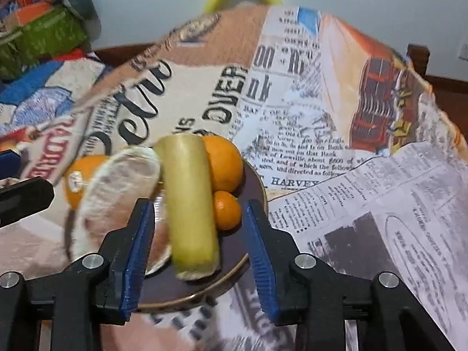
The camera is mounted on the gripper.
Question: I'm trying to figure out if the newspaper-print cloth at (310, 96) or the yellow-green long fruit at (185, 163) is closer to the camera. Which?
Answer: the yellow-green long fruit

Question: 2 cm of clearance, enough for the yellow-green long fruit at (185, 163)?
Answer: no

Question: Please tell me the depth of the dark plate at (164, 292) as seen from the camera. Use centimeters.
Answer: 19.6 cm

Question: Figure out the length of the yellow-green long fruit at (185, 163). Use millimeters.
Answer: 111 mm

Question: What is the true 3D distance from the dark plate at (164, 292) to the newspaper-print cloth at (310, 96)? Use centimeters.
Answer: 32.9 cm

